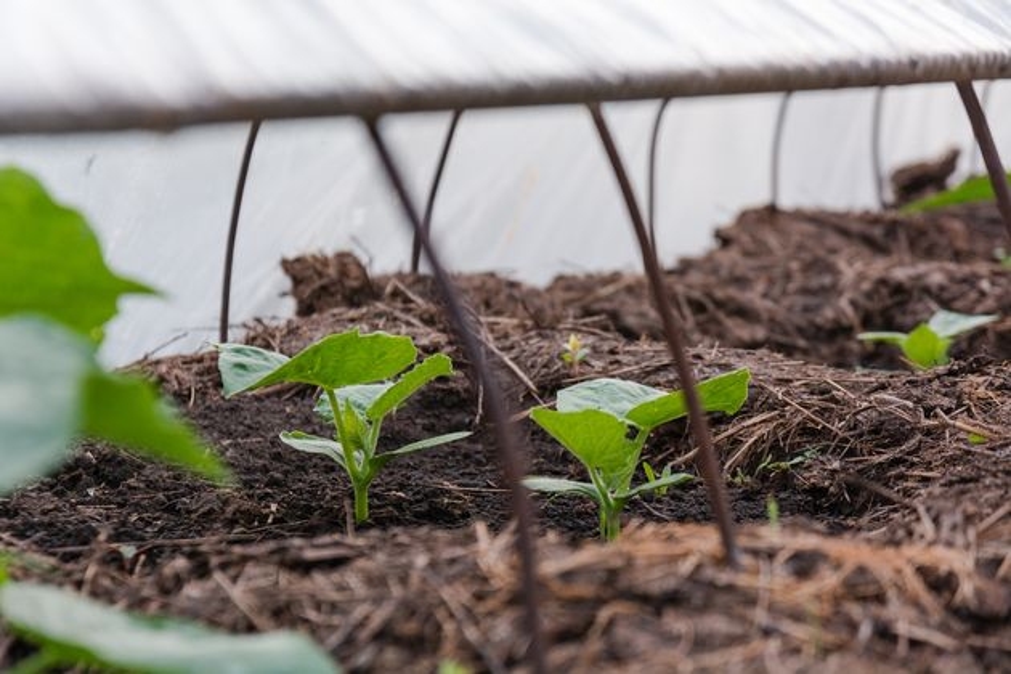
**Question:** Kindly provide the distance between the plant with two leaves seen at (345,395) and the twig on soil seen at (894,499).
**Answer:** Approximately 39.7 cm.

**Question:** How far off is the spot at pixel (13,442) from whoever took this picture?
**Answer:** Depth: 97.3 cm.

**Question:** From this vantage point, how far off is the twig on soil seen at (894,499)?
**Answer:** Around 131.2 cm.

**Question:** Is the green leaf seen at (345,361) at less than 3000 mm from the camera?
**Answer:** Yes

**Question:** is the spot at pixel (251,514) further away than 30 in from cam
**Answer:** Yes

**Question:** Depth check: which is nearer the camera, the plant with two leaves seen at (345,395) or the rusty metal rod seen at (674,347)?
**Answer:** The nearer one is the rusty metal rod.

